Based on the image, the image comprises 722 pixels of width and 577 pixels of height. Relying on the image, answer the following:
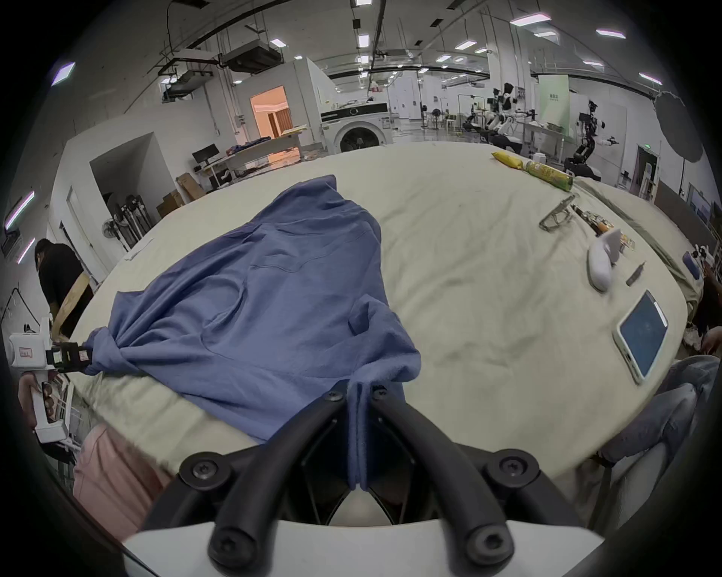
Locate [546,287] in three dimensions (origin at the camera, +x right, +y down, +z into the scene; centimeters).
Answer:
(20.5, -0.1, 17.9)

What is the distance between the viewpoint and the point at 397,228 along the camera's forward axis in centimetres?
29.8

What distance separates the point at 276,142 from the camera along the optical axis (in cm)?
143.9

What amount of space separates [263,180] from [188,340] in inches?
32.77

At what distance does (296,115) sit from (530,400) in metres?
7.244

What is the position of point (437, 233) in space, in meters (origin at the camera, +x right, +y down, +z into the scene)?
(0.105, -0.077, 0.276)

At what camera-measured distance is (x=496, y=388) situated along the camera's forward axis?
0.131m

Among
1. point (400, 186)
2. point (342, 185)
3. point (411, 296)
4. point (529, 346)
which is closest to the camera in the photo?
point (529, 346)

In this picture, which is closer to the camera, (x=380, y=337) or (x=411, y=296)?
(x=380, y=337)

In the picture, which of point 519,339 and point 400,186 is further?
point 400,186

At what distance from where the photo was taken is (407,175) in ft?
1.510

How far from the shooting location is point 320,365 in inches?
4.95

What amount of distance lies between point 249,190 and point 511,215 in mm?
808

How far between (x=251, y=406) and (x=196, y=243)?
507 millimetres

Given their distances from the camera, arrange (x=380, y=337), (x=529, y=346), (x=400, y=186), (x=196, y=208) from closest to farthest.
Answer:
(x=380, y=337) < (x=529, y=346) < (x=400, y=186) < (x=196, y=208)

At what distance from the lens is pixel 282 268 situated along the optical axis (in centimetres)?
24.2

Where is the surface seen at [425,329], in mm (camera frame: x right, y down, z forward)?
(57, 35, 180)

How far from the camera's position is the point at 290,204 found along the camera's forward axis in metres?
0.379

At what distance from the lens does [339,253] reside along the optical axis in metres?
0.201

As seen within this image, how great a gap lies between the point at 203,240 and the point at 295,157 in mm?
5745

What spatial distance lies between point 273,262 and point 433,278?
20.6 cm

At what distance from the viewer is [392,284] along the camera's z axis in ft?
0.741

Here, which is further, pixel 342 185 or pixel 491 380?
pixel 342 185
